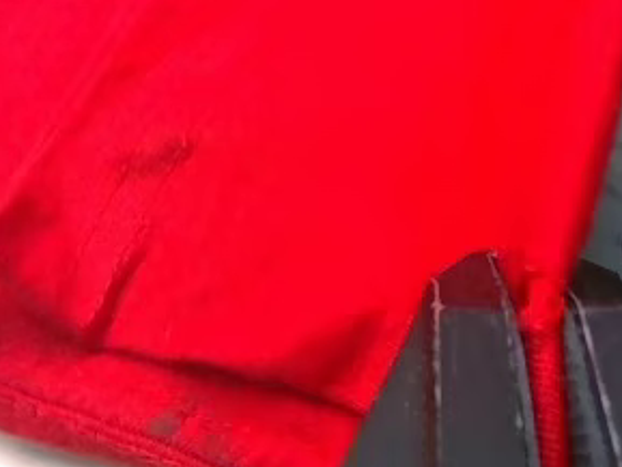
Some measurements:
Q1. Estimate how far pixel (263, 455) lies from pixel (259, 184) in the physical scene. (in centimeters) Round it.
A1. Roughly 3 centimeters

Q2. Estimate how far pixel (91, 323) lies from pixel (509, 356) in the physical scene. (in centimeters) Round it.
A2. Roughly 6 centimeters

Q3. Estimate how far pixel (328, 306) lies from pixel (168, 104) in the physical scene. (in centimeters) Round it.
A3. Roughly 4 centimeters

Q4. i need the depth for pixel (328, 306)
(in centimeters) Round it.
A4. Roughly 11 centimeters

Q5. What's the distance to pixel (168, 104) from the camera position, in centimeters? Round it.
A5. Roughly 12 centimeters

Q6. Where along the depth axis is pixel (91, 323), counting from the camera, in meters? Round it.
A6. Roughly 0.11 meters

